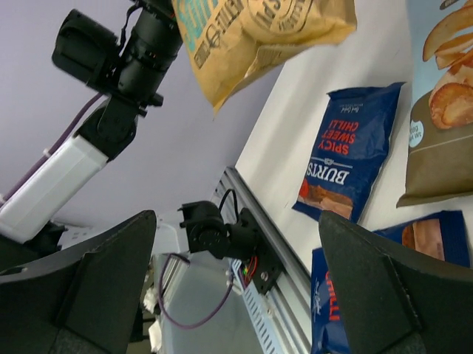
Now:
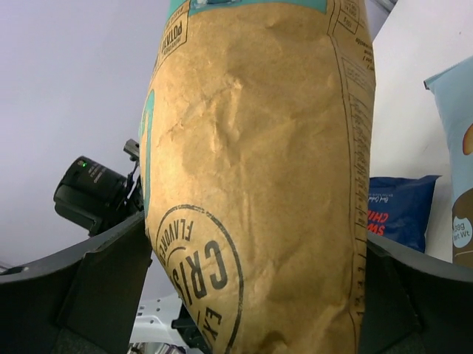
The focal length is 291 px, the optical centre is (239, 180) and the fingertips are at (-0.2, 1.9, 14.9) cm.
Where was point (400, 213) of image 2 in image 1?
[369, 121]
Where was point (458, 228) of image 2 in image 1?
[413, 131]
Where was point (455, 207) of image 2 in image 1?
[412, 112]
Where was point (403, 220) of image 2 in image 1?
[371, 127]
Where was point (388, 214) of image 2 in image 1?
[358, 122]
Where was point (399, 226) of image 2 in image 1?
[368, 133]
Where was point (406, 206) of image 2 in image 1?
[374, 113]
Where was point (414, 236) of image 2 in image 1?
[380, 141]
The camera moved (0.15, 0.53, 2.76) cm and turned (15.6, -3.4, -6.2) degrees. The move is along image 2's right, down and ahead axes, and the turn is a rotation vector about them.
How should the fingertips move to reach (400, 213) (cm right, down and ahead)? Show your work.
In image 1: (369, 121)
Lens distortion: small, but there's too little parallax to triangulate reliably
Depth by eye ≈ 32.9 cm
Right of the camera ≈ 18.5 cm
Down from the camera ≈ 3.8 cm
Offset = (right, down, depth) − fingertips = (18.5, 3.8, 32.9) − (-0.2, 1.9, 14.9) = (18.7, 1.9, 18.0) cm
Between the fingers? no
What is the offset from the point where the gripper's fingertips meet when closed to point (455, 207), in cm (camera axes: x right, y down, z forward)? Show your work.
In image 1: (412, 112)
Lens distortion: small
With the camera's turn undone = (412, 112) rotated by (-15.6, 3.4, 6.2) degrees = (435, 212)
Shift in x = 435 − 455 = -20 px
Pixels from centre = 435 − 239 = 196 px
Depth = (focal length × move right − pixels from centre × move ahead) / shift = (291 × 0.15 − 196 × 2.76) / (-20) = (43.65 − 540.96) / (-20) = -497.31 / (-20) = 24.9 cm
Right of the camera ≈ 18.8 cm
Down from the camera ≈ 2.4 cm
Offset = (right, down, depth) − fingertips = (18.8, 2.4, 24.9) − (-0.2, 1.9, 14.9) = (19.0, 0.5, 10.0) cm
Between the fingers? no
